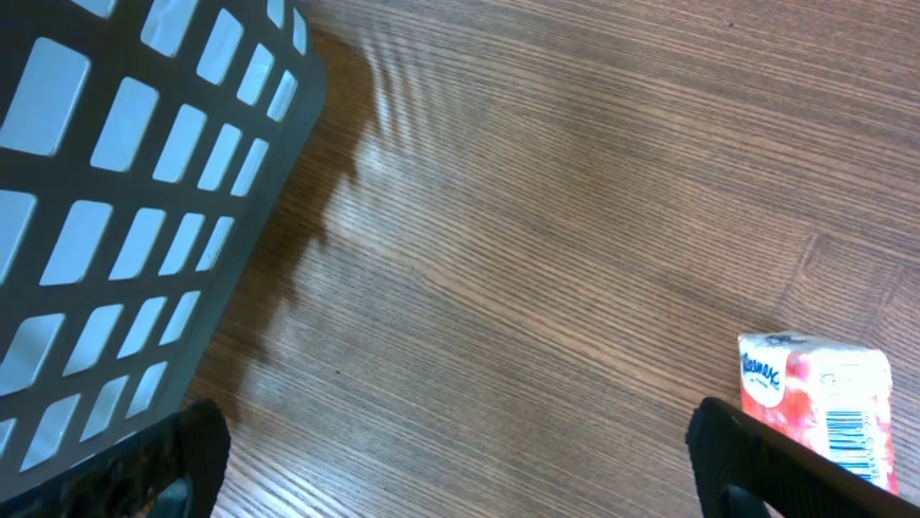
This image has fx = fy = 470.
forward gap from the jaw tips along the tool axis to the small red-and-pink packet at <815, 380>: 5.7 centimetres
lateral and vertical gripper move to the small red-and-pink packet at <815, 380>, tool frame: Right: 12.6 centimetres; down: 3.7 centimetres
